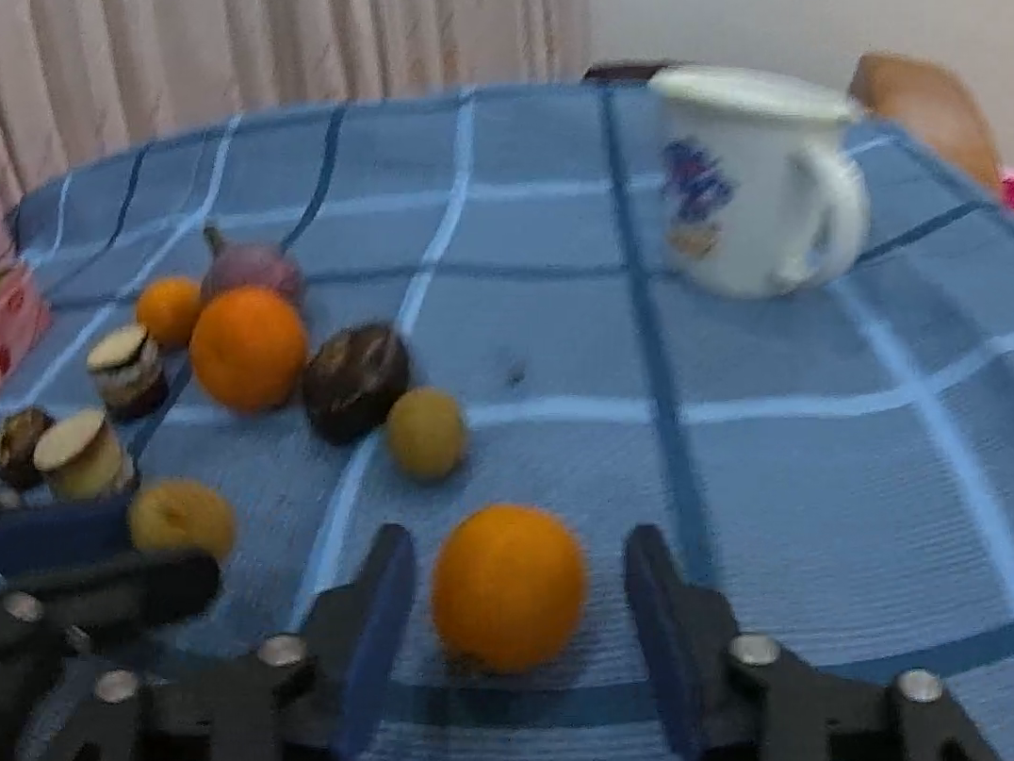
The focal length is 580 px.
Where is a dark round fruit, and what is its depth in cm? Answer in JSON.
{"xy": [356, 373], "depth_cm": 18.6}
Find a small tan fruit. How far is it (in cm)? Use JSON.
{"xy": [173, 514], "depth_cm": 11.6}
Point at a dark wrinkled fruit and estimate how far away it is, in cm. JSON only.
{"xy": [22, 433], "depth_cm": 17.9}
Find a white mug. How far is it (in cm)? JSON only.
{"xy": [765, 199], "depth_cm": 22.1}
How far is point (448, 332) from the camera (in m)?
0.242
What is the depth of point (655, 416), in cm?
19.7
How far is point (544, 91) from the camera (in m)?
0.386
